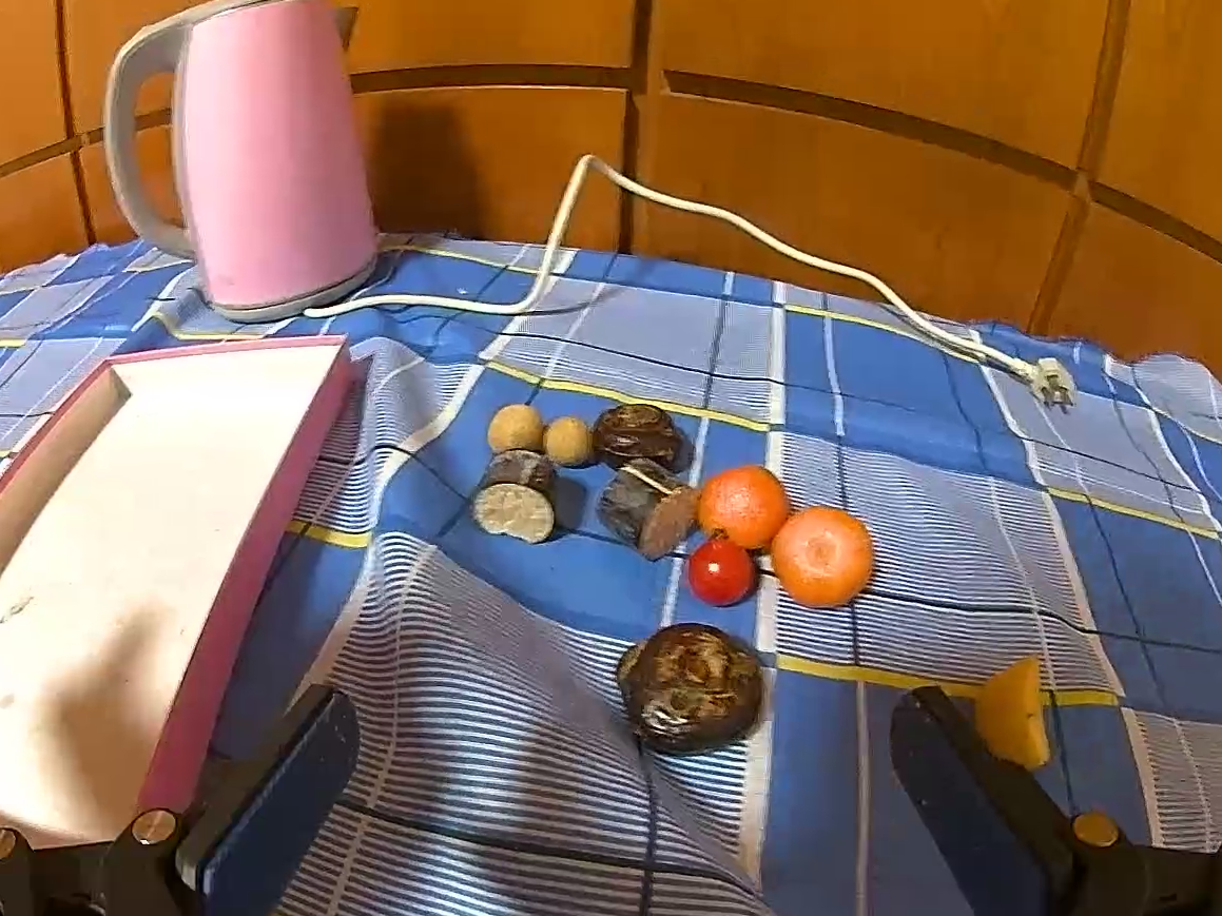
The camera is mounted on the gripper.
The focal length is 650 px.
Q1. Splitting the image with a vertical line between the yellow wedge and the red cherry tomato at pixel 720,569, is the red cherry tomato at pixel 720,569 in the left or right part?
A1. left

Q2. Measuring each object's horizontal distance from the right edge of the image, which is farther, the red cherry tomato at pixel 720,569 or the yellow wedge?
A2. the red cherry tomato

